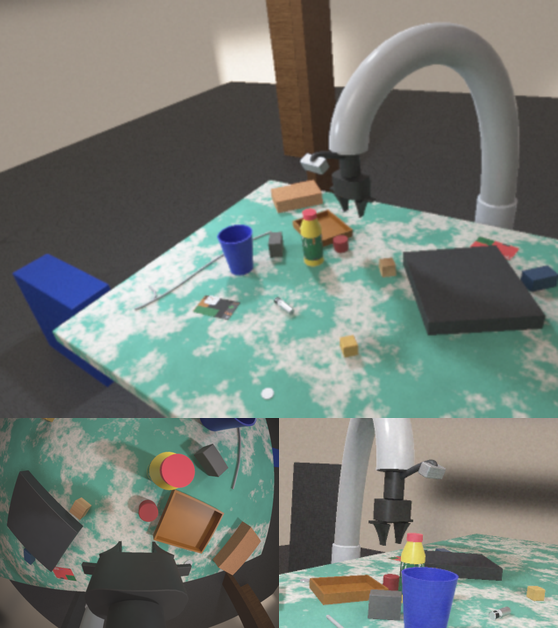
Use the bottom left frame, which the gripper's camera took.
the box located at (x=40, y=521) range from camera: 22.3 centimeters
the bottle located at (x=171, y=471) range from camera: 9.8 centimeters
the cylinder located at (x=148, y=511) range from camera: 21.5 centimeters
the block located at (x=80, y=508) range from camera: 21.6 centimeters
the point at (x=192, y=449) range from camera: 19.5 centimeters
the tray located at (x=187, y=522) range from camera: 25.0 centimeters
